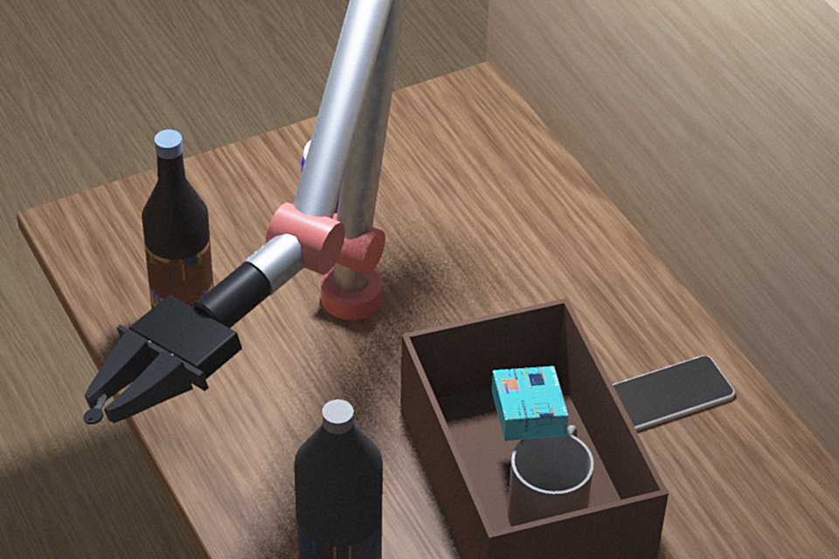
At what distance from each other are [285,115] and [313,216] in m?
1.629

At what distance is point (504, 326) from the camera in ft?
7.558

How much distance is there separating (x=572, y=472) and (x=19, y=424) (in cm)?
118.7

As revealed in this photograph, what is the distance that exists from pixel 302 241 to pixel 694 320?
24.85 inches

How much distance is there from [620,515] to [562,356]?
0.963ft

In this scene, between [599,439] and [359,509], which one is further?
[599,439]

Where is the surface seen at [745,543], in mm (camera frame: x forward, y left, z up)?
(2219, -360, -292)

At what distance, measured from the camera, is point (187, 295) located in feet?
7.694

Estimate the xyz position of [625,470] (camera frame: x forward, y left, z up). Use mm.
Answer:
(2218, -227, -211)

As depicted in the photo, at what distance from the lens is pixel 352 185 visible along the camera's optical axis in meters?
2.338

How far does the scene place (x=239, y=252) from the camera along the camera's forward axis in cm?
252.5

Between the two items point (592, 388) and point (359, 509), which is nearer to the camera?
point (359, 509)

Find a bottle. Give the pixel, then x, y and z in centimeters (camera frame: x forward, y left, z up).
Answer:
[338,490], at (195.4, 7.9, -20.5)

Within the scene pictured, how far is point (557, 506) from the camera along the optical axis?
7.084 feet

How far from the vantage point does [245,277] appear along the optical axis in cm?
200.2

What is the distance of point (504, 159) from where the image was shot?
266.0cm

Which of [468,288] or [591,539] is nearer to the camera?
[591,539]

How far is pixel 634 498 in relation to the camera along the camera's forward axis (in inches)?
83.00
